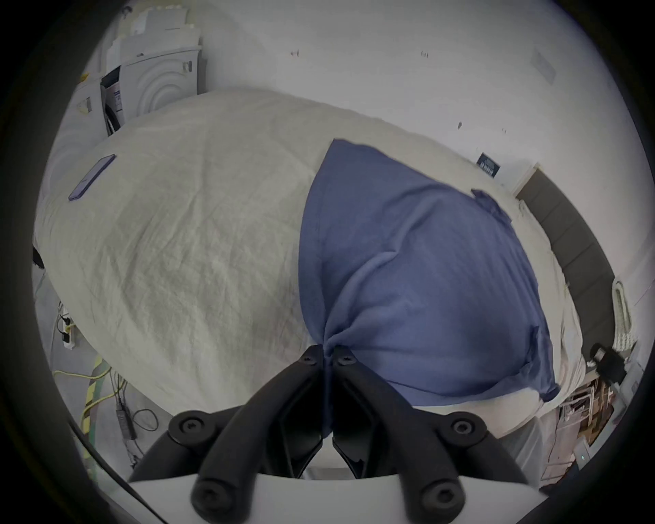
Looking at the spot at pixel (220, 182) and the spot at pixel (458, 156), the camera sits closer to the spot at pixel (220, 182).
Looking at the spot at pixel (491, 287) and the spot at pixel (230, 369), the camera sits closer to the spot at pixel (230, 369).
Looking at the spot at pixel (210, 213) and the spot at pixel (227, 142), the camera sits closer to the spot at pixel (210, 213).
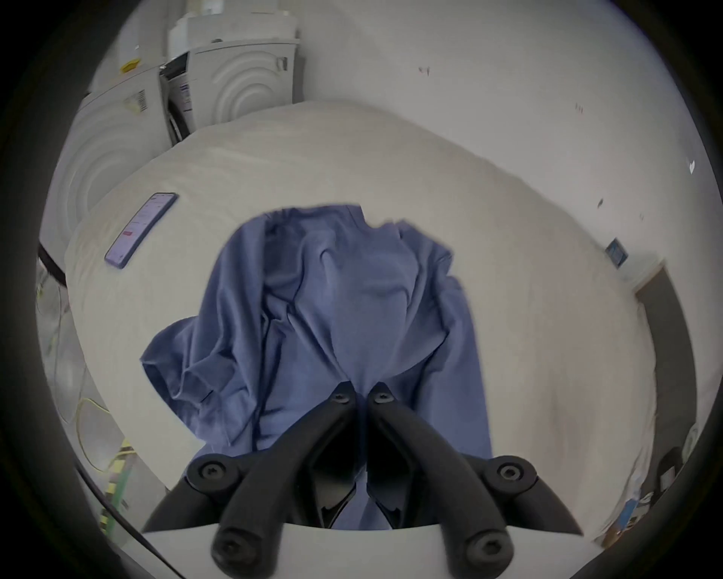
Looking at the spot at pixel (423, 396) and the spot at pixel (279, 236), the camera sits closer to the spot at pixel (423, 396).
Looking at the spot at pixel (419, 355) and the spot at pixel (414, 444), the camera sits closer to the spot at pixel (414, 444).
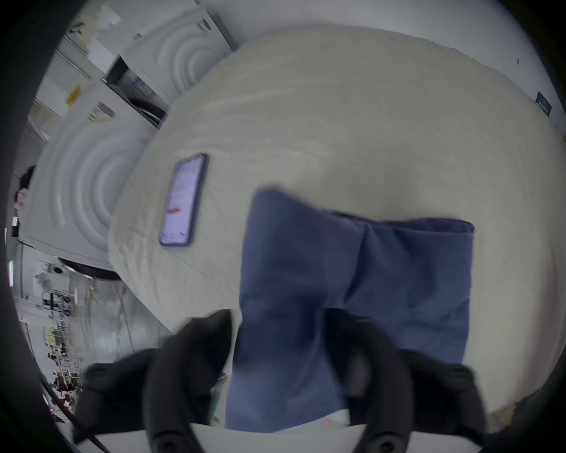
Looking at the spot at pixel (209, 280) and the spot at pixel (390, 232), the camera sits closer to the spot at pixel (390, 232).
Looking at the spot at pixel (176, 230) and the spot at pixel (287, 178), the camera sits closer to the spot at pixel (287, 178).
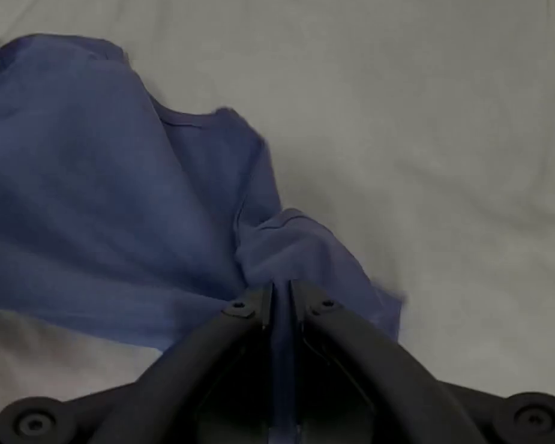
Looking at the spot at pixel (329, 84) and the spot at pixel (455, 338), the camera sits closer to the spot at pixel (455, 338).
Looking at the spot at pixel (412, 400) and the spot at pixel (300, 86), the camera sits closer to the spot at pixel (412, 400).
